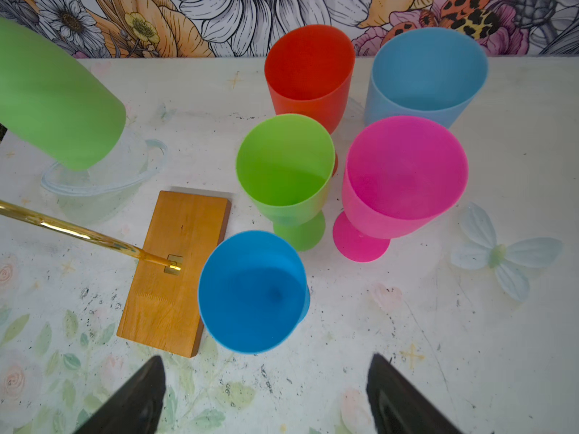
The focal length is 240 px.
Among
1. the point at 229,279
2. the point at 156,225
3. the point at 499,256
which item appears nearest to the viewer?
the point at 229,279

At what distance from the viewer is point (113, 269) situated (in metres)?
0.367

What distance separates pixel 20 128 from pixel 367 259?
0.371 meters

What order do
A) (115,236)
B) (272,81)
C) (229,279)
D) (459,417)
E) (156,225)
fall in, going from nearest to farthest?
1. (229,279)
2. (272,81)
3. (459,417)
4. (156,225)
5. (115,236)

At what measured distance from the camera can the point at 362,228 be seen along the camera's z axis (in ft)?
0.744

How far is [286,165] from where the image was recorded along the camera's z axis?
0.262m

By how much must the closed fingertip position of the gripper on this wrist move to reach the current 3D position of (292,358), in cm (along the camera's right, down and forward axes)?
(1.3, 11.4, 21.3)

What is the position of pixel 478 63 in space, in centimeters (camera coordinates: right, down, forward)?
(14.9, -11.4, 21.7)

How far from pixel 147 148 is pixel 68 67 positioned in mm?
268

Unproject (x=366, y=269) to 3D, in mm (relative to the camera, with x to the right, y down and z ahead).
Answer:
(100, 66, 330)

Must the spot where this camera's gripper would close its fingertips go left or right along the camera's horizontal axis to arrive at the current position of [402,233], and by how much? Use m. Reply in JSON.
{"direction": "right", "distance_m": 0.102}

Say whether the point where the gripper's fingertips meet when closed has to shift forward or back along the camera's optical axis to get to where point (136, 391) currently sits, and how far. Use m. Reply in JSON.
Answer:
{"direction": "back", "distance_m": 0.024}

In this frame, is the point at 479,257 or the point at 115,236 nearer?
the point at 479,257

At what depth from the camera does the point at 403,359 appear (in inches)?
11.59

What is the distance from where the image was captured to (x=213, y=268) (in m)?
0.191

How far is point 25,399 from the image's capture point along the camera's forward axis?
1.040ft

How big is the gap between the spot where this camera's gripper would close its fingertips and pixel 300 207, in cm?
12.4

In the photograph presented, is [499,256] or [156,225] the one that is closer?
[499,256]

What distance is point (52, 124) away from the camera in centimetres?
17.7

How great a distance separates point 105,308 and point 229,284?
28.1 centimetres

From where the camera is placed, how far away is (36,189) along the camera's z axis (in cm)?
43.8

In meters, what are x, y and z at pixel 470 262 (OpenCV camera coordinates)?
(0.221, 0.053, 0.322)

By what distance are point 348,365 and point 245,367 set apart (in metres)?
0.131

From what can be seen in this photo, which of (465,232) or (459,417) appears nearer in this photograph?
(459,417)

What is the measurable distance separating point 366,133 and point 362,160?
3.0cm

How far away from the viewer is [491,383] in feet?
0.921

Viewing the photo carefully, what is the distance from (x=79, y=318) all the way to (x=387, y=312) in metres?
0.457
